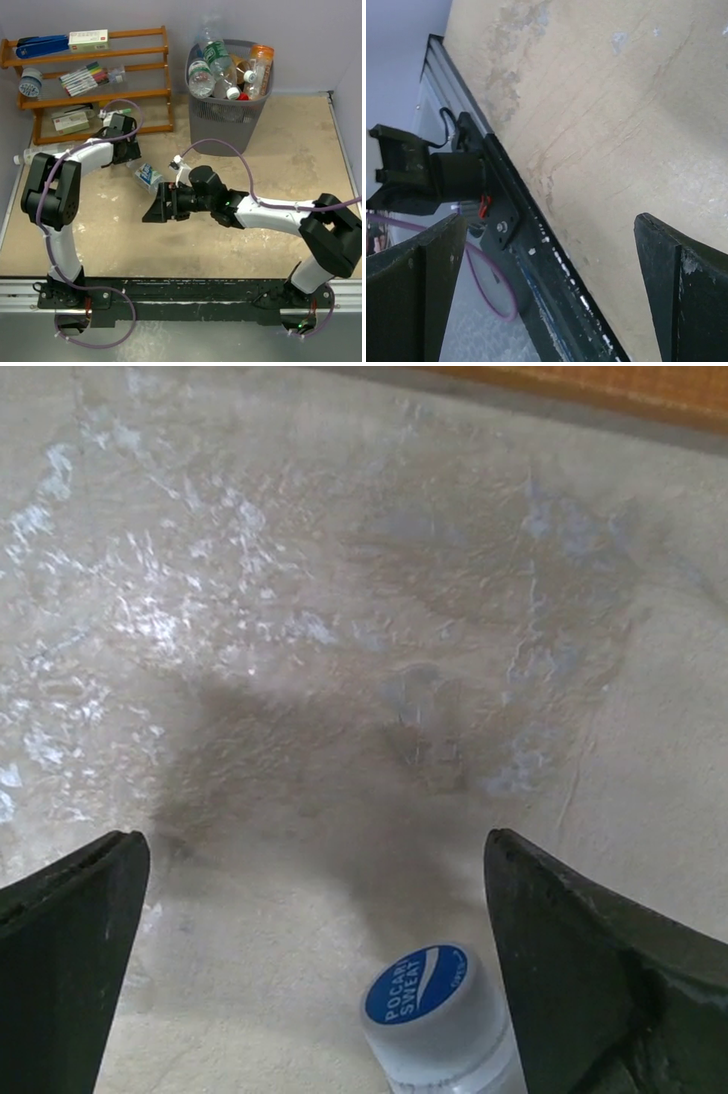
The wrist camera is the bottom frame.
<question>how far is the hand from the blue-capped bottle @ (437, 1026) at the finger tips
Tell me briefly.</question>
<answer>Estimated at 1.9 inches.</answer>
